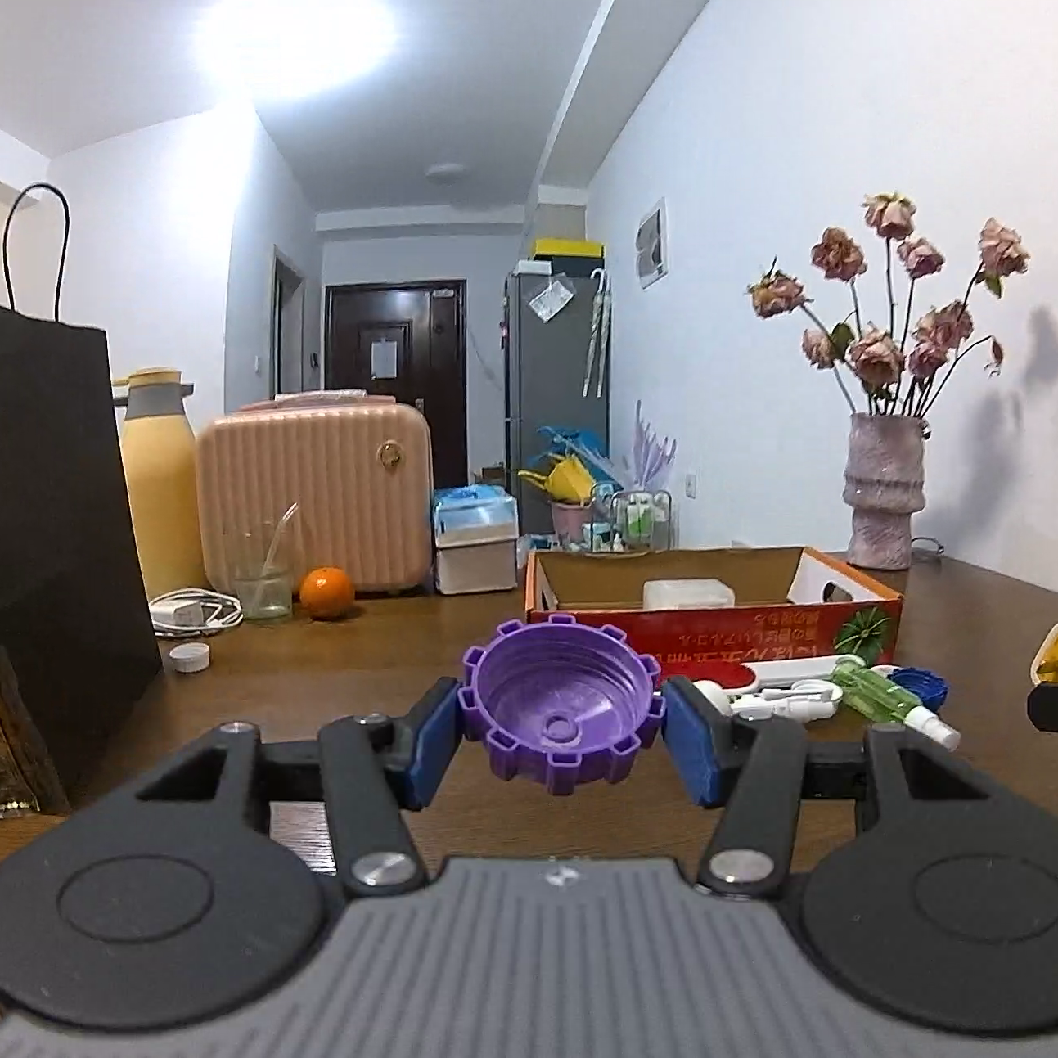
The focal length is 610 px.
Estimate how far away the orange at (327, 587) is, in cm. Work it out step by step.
Real size ≈ 5.7 cm
Opposite edges: (327, 567), (327, 619)
Size in the image = 619 - 567 = 52 px
Distance = focal length * real size / size in the image = 610 * 5.7 / 52 = 66.9 cm
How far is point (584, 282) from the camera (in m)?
3.13
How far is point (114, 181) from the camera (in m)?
2.09
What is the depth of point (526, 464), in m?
3.26
